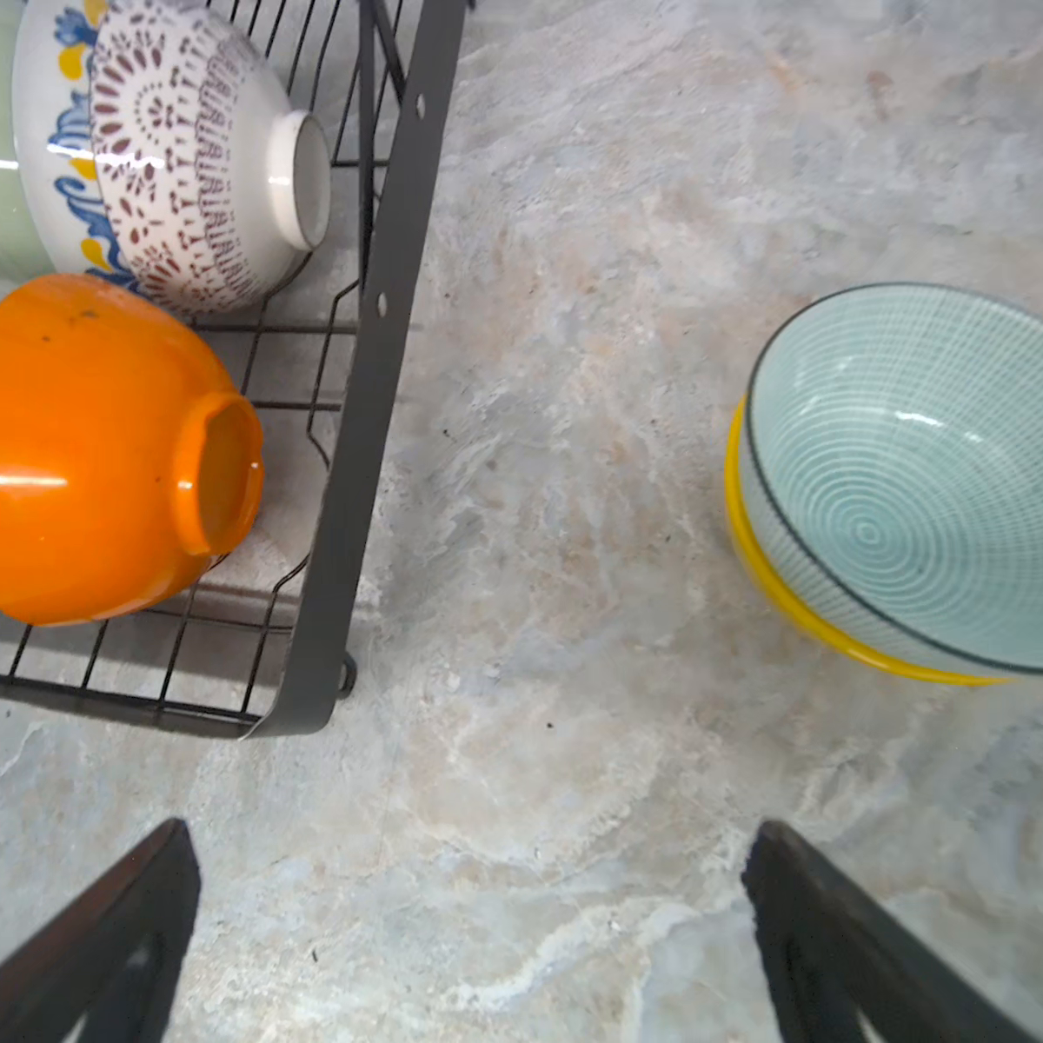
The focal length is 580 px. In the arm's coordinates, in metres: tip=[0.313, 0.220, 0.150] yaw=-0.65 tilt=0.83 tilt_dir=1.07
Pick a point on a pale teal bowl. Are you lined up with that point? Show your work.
Pale teal bowl: pixel (972, 479)
Spot straight below the gripper: (540, 797)
Error right in the image: about 0.149 m
Error up in the image: about 0.095 m
Image right, in the arm's axes = (cos(yaw), sin(yaw)) = (cos(-0.65), sin(-0.65)) = (0.796, -0.605)
Image up, in the arm's axes = (-sin(yaw), cos(yaw)) = (0.605, 0.796)
Move = error right * image right + error up * image up = 0.149 * (0.796, -0.605) + 0.095 * (0.605, 0.796) = (0.176, -0.015) m
Target = tip + move = (0.313, 0.220) + (0.176, -0.015) = (0.489, 0.205) m
Length of the move = sqrt(0.176^2 + (-0.015)^2) = 0.177 m
Lined up (within 0.02 m)? 0.177 >= 0.02, so no
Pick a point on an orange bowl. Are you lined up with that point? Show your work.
Orange bowl: pixel (89, 451)
Spot straight below the gripper: (540, 797)
Error right in the image: about -0.128 m
Error up in the image: about 0.095 m
Image right, in the arm's axes = (cos(yaw), sin(yaw)) = (cos(-0.65), sin(-0.65)) = (0.796, -0.605)
Image up, in the arm's axes = (-sin(yaw), cos(yaw)) = (0.605, 0.796)
Move = error right * image right + error up * image up = -0.128 * (0.796, -0.605) + 0.095 * (0.605, 0.796) = (-0.044, 0.153) m
Target = tip + move = (0.313, 0.220) + (-0.044, 0.153) = (0.269, 0.373) m
Length of the move = sqrt((-0.044)^2 + 0.153^2) = 0.159 m
Lined up (within 0.02 m)? 0.159 >= 0.02, so no
